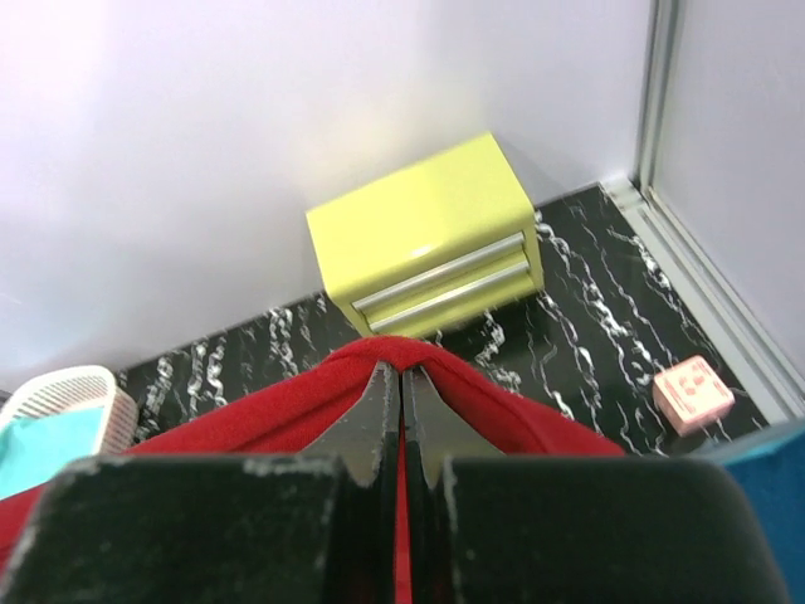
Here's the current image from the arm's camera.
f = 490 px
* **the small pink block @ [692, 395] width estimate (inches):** 3
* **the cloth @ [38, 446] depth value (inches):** 32
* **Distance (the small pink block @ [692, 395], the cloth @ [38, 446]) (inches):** 39
